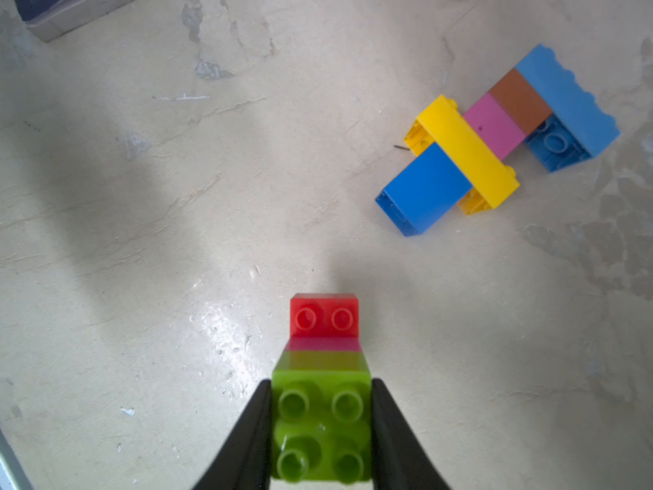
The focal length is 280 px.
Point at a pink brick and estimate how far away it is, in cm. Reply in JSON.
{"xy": [486, 116], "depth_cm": 15.1}
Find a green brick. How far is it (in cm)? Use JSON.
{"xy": [320, 380], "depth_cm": 8.5}
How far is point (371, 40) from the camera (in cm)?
18.8
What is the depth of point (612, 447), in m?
0.17
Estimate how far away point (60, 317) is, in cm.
18.8
